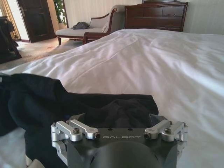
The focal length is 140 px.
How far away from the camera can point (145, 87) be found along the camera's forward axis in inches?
17.49

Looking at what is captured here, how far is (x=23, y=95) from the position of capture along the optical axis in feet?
0.946

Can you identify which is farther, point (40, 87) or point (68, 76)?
point (68, 76)

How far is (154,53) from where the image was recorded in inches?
28.36

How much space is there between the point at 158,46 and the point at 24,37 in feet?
15.767

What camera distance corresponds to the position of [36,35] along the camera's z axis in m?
4.371

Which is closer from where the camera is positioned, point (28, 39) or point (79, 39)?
point (79, 39)

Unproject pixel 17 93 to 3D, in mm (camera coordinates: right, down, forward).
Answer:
(-197, 18, 289)

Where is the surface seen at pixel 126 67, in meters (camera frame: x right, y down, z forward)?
(0.068, -0.074, 0.580)

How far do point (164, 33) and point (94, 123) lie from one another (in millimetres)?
1146

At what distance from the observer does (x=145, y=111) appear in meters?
0.276

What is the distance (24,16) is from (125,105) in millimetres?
4933

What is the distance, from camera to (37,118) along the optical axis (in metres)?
0.261

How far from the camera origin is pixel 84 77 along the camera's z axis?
50.6 centimetres

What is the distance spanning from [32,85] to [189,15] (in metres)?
3.314

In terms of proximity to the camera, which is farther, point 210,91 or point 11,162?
point 210,91

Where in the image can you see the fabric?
(52, 99)

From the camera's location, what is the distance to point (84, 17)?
387.3 cm
